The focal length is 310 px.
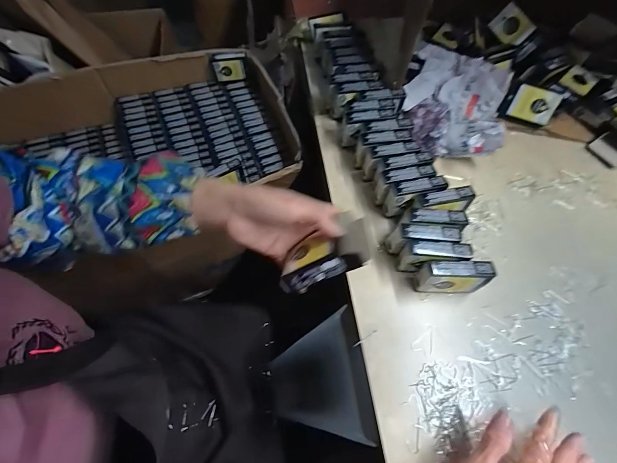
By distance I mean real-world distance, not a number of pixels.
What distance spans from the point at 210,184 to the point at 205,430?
378 mm

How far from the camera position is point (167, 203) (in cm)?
31.1

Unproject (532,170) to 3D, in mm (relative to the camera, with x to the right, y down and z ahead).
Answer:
(348, -95, 485)

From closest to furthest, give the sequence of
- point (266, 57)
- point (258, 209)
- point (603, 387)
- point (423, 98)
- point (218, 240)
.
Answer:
point (258, 209) → point (603, 387) → point (423, 98) → point (218, 240) → point (266, 57)

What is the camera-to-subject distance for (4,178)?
0.858ft

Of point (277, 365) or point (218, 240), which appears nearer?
point (277, 365)

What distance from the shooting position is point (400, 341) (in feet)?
1.197

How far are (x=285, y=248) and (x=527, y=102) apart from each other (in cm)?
46.3

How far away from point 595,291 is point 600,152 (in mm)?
249

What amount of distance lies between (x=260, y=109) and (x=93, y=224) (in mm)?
447

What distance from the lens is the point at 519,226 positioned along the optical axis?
0.440 metres

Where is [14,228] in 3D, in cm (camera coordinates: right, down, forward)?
(-25.2, -0.3, 26.7)

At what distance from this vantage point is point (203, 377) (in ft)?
1.610

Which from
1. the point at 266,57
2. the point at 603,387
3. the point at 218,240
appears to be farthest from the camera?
the point at 266,57

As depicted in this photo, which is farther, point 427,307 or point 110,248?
point 427,307

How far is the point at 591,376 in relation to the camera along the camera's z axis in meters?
0.355

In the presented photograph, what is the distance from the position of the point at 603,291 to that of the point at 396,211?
0.931ft

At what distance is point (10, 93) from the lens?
1.917 ft

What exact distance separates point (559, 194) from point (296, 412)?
0.492 meters

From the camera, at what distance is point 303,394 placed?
1.312 ft

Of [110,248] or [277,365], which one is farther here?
[277,365]

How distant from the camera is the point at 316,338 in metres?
0.416

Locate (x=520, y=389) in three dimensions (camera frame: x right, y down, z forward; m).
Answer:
(0.235, 0.175, 0.345)
